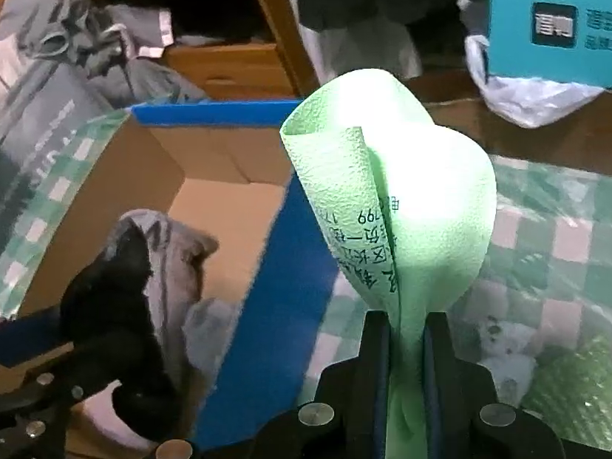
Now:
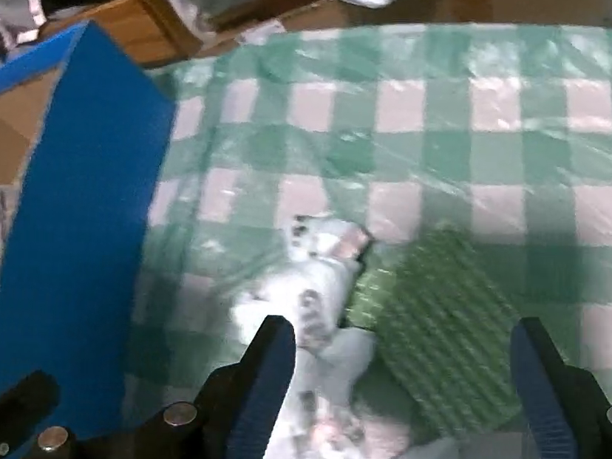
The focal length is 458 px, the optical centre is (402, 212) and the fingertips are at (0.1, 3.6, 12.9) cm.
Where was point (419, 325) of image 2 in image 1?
[574, 413]
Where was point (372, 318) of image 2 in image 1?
[538, 403]
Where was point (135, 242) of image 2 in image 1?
[321, 305]
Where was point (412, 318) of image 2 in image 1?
[570, 407]
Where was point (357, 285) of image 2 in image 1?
[533, 378]
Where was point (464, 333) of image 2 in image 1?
[605, 422]
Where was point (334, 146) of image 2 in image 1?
[518, 263]
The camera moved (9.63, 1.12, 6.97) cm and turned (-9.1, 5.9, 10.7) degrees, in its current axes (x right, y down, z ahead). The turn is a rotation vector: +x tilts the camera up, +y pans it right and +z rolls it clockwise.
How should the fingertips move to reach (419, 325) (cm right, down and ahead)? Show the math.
In image 1: (574, 413)
Lens distortion: too large to triangulate
Estimated depth ≈ 22.8 cm
Right of the camera = (x - centre x) · depth / focal length = (419 - 402) · 22.8 / 458 = 0.8 cm
Down from the camera = (y - centre y) · depth / focal length = (325 - 212) · 22.8 / 458 = 5.6 cm
From the fingertips = (right, down, depth) - fingertips = (0.8, 5.6, 22.8) - (0.1, 3.6, 12.9) = (0.7, 2.0, 9.9) cm
Between the fingers? no
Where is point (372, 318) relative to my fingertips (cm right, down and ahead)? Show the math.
In image 1: (538, 403)
Lens distortion: too large to triangulate
Estimated depth ≈ 23.2 cm
Right of the camera = (x - centre x) · depth / focal length = (372 - 402) · 23.2 / 458 = -1.5 cm
Down from the camera = (y - centre y) · depth / focal length = (318 - 212) · 23.2 / 458 = 5.4 cm
From the fingertips = (right, down, depth) - fingertips = (-1.5, 5.4, 23.2) - (0.1, 3.6, 12.9) = (-1.6, 1.8, 10.3) cm
Between the fingers? no
